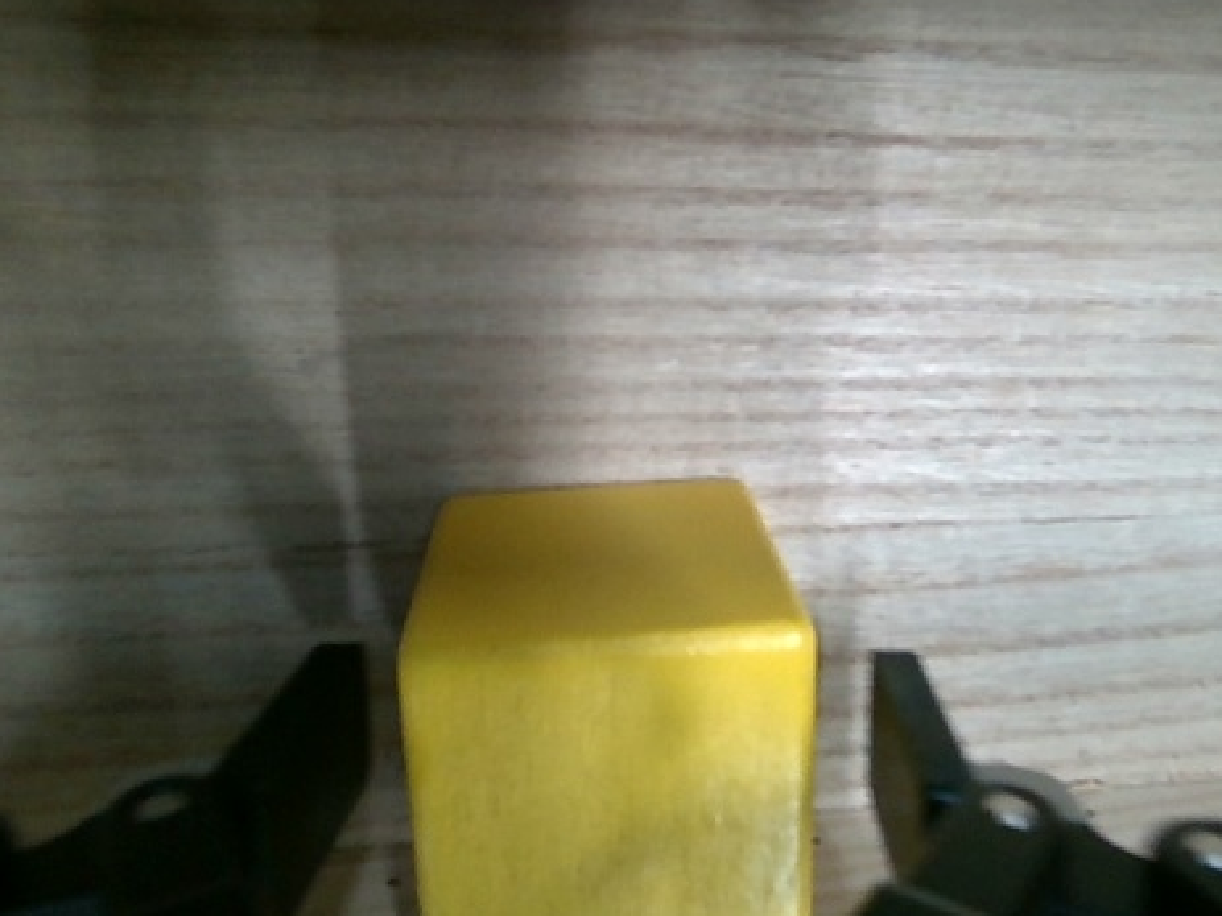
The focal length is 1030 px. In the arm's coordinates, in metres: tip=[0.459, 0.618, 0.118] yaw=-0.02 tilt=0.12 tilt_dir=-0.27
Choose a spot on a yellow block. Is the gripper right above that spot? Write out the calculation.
Yellow block: pixel (608, 655)
Where the gripper would land: (625, 690)
Error right in the image ≈ -0.005 m
Error up in the image ≈ 0.030 m
Image right, in the arm's axes = (cos(yaw), sin(yaw)) = (cos(-0.02), sin(-0.02)) = (1.000, -0.020)
Image up, in the arm's axes = (-sin(yaw), cos(yaw)) = (0.020, 1.000)
Move = error right * image right + error up * image up = -0.005 * (1.000, -0.020) + 0.030 * (0.020, 1.000) = (-0.004, 0.030) m
Target = tip + move = (0.459, 0.618) + (-0.004, 0.030) = (0.455, 0.648) m
Distance to move = sqrt((-0.004)^2 + 0.030^2) = 0.030 m
Lined up (within 0.02 m)? 0.030 >= 0.02, so no
